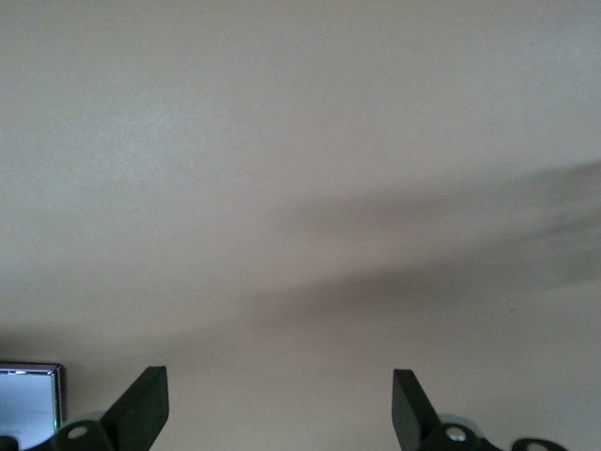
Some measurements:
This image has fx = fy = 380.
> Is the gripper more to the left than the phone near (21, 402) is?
no
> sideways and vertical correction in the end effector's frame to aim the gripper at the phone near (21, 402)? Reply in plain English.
Aligning the claw with the phone near (21, 402) in the end effector's frame takes 0.239 m to the left and 0.102 m down.
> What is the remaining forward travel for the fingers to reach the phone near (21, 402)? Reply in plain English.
For the fingertips to be even with the phone near (21, 402), the arm must advance 0.160 m.
